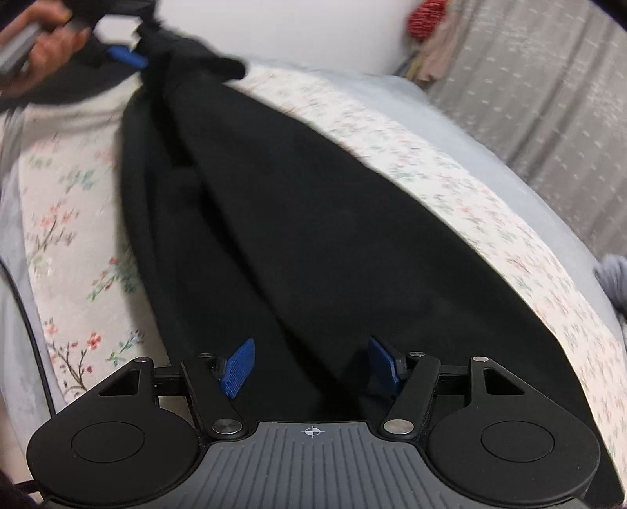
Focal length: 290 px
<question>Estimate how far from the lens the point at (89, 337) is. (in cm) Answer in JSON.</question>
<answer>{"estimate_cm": 14}</answer>
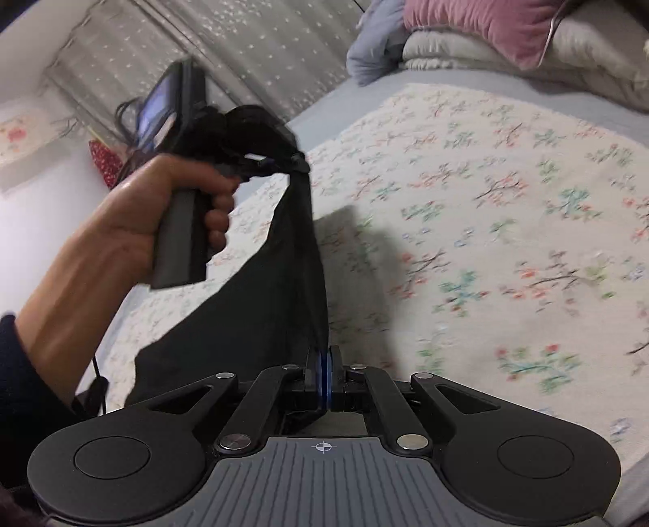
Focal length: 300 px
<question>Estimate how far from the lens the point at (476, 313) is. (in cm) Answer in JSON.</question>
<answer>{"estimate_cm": 18}</answer>
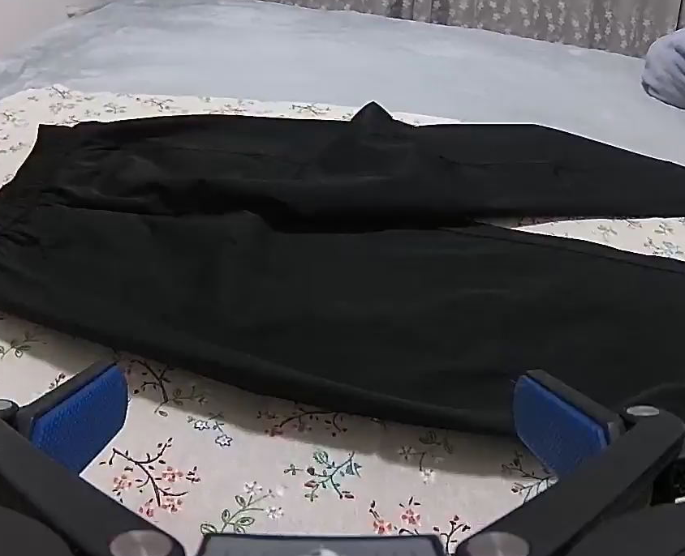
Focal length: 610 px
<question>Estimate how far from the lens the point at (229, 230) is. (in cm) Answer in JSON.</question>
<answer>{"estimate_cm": 51}</answer>
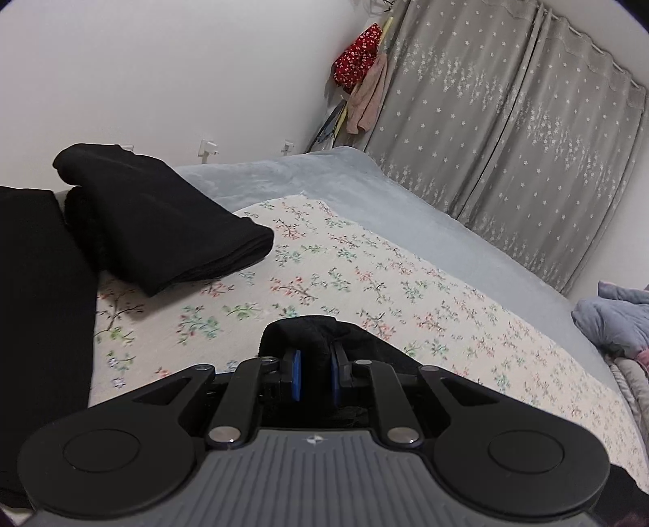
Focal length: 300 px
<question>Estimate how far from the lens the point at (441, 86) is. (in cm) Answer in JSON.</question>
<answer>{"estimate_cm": 173}</answer>
